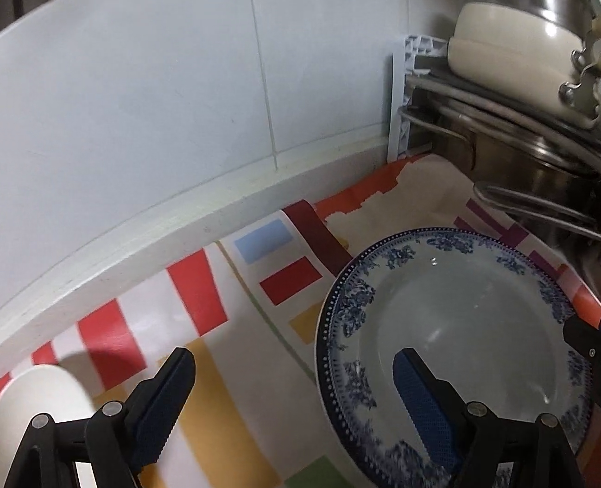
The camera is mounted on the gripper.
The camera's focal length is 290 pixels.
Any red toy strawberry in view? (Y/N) N
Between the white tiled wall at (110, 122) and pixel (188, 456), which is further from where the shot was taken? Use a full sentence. Of pixel (188, 456) and the white tiled wall at (110, 122), the camera is farther from the white tiled wall at (110, 122).
